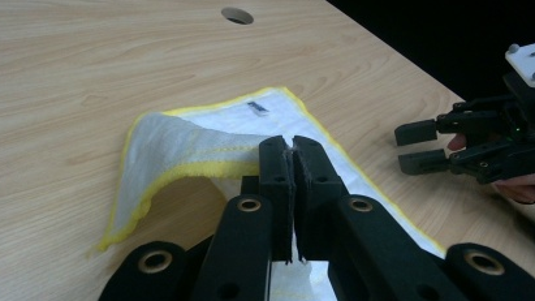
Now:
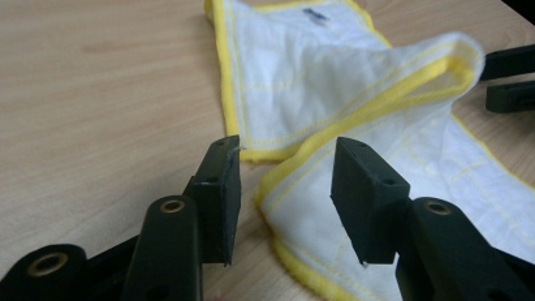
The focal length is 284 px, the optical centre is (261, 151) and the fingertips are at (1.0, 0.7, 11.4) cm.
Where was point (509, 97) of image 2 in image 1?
[413, 164]
